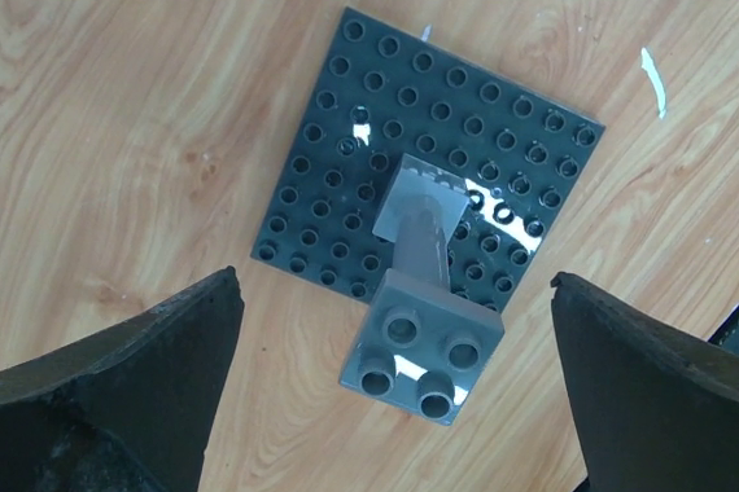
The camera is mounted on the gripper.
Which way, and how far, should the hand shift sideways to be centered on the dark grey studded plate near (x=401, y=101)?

1 mm right

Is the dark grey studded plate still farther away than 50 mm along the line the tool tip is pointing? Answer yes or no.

Yes

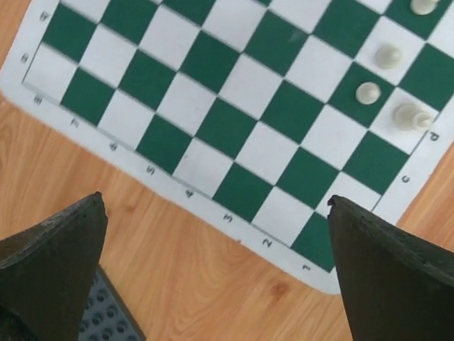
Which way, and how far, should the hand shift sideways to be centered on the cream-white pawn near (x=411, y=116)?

141 mm right

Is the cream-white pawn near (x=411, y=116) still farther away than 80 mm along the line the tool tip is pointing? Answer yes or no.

Yes

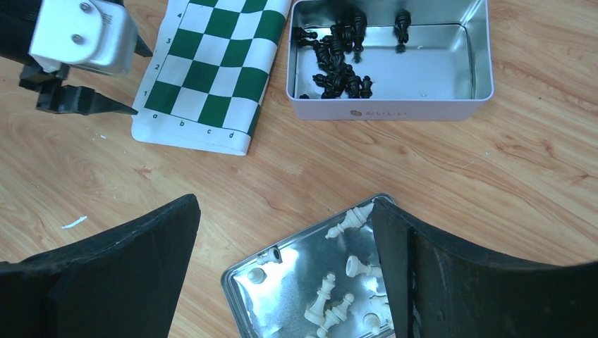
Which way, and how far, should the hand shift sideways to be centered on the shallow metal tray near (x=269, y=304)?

21 mm left

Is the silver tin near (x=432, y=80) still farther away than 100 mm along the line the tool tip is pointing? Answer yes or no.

Yes

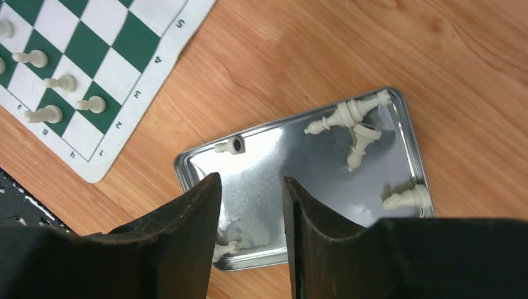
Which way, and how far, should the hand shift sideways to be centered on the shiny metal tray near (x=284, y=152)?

25 mm right

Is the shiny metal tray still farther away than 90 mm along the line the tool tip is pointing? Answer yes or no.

No

